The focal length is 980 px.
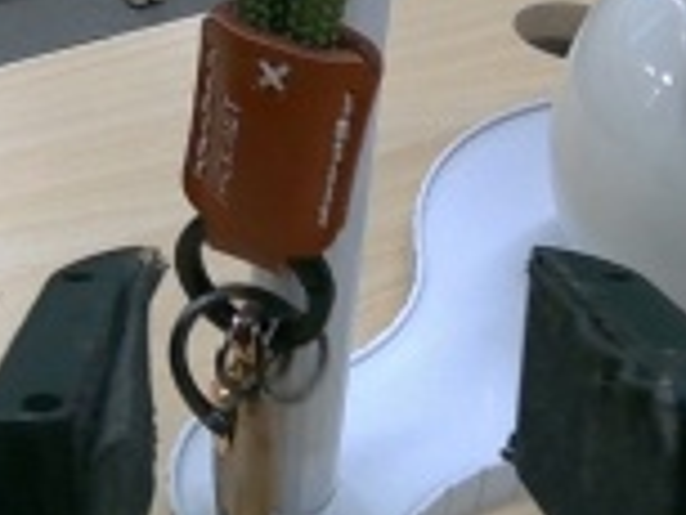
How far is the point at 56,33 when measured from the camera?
164.7 cm

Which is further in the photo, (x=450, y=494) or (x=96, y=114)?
(x=96, y=114)

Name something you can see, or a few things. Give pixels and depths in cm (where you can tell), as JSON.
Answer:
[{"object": "small key", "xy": [239, 459]}, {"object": "orange leather tag", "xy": [280, 136], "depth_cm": 12.9}]

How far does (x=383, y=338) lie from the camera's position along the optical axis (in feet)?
0.831

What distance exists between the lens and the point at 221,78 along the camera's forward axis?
128mm

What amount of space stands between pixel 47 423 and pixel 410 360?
0.184m

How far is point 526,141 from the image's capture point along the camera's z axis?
325 millimetres

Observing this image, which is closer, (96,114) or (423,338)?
(423,338)

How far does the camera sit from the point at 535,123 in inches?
13.09

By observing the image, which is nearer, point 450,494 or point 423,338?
point 450,494

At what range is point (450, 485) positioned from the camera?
22.4 centimetres

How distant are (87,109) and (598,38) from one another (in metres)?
0.193

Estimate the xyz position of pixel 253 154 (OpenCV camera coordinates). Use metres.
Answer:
(-0.012, -0.014, 0.131)

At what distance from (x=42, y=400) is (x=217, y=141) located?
63mm

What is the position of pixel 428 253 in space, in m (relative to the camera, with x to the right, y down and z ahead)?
(0.024, -0.001, 0.282)

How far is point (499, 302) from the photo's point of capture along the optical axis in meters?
0.268

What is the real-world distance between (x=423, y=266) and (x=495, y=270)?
2.0 cm

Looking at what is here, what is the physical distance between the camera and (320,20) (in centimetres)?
12.4
